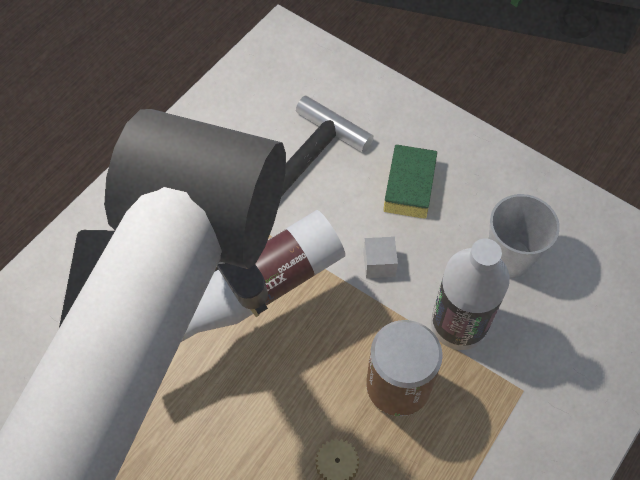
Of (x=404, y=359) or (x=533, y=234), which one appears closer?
(x=404, y=359)

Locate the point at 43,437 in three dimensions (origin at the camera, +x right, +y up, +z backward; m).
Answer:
(-0.158, -0.113, -0.466)

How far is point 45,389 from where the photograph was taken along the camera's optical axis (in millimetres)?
484

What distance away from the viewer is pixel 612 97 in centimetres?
203.1

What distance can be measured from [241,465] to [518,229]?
43.4 cm

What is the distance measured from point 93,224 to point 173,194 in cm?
51.1

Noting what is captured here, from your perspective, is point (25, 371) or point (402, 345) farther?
point (25, 371)

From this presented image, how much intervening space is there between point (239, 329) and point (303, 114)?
0.314 meters

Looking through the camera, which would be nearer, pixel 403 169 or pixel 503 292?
pixel 503 292

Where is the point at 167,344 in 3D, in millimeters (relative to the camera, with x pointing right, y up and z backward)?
(-99, -68, -528)

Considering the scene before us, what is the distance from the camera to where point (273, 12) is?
1.206m

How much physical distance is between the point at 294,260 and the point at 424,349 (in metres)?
0.163

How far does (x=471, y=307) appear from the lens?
2.779 feet

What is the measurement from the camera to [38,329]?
971 mm

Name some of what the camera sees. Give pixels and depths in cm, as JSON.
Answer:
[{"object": "bottle", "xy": [470, 295], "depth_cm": 83.6}, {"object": "gear", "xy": [334, 456], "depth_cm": 87.6}]

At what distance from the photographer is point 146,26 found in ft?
7.054

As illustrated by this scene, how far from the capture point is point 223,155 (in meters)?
0.569

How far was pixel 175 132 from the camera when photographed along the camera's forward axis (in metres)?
0.580
